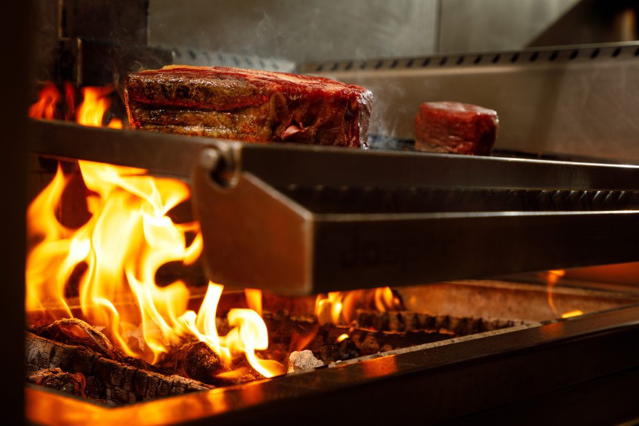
Between the wood log near x=105, y=373 and point x=599, y=131, the distance is 0.846 meters.
Measured from the camera, the wood log near x=105, y=373 is 1.049 meters away.
From the camera's viewpoint, the farther of point x=101, y=27 and the steak near x=249, y=105 is point x=101, y=27.
Seen from the camera, point x=256, y=196 lies at a depth of 0.794 meters.
